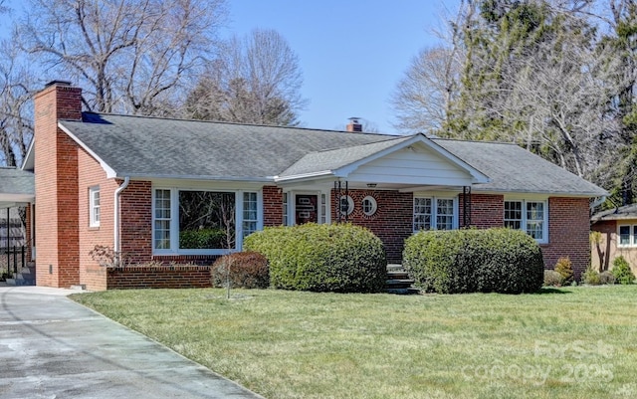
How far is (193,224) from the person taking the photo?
2202 cm

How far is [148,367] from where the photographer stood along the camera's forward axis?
1009 centimetres

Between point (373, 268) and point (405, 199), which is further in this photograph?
point (405, 199)

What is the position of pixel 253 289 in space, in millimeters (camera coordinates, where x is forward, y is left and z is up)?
(19859, 1540, -2116)

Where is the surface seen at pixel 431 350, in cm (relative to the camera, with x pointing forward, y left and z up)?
(1109, -149, -200)

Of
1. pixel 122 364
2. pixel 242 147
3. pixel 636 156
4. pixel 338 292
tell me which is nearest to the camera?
pixel 122 364

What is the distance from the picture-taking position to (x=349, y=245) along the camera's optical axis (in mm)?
19375

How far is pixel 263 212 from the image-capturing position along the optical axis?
2298 cm

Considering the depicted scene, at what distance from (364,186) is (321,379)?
15.1 m

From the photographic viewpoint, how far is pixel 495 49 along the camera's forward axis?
42.2 meters

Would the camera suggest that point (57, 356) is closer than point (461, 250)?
Yes

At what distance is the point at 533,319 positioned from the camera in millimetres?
14336

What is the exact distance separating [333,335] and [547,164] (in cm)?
1956

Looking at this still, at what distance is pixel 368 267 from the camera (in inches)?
767

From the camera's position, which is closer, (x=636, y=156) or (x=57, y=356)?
(x=57, y=356)

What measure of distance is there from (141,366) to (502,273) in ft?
40.2

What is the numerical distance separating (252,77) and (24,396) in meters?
43.7

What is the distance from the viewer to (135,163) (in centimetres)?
2103

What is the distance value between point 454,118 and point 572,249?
55.2 ft

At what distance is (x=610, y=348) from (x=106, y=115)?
1730 centimetres

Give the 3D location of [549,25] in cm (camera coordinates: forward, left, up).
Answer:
(4019, -1106, 832)

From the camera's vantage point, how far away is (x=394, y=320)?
1411 cm

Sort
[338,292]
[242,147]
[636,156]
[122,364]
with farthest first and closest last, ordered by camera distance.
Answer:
[636,156]
[242,147]
[338,292]
[122,364]
